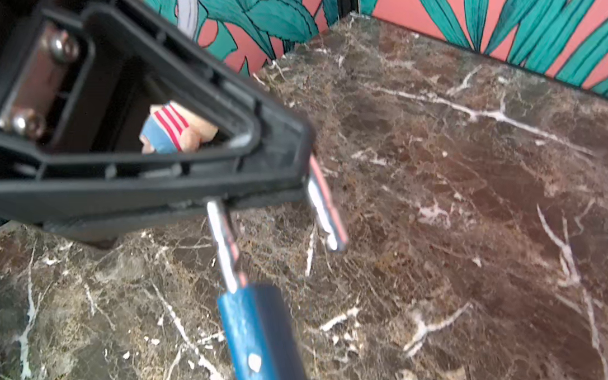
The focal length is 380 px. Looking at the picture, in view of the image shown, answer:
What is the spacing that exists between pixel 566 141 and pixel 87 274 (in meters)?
0.561

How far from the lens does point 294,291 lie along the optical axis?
14.67 inches

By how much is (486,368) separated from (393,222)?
148 millimetres

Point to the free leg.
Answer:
(324, 219)

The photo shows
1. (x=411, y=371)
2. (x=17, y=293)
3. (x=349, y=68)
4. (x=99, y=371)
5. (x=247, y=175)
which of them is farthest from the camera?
(x=349, y=68)

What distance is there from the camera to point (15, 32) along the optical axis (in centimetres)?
8.6

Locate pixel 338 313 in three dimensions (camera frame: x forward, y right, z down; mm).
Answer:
(352, 29, 107)

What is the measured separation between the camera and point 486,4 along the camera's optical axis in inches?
22.09

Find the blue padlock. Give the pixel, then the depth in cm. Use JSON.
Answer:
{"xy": [267, 360], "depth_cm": 8.0}

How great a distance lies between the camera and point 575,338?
0.311 meters

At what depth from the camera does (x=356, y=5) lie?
2.487ft

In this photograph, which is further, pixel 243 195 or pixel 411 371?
pixel 411 371

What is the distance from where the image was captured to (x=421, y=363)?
1.033 ft

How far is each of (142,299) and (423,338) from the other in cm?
28.5

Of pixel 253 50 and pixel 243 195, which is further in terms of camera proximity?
pixel 253 50

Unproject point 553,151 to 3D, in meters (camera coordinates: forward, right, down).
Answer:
(0.432, 0.260, -0.037)

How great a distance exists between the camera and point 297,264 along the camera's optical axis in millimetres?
392

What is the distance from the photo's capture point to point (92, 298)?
0.407 m

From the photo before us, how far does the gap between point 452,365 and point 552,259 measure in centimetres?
13.1
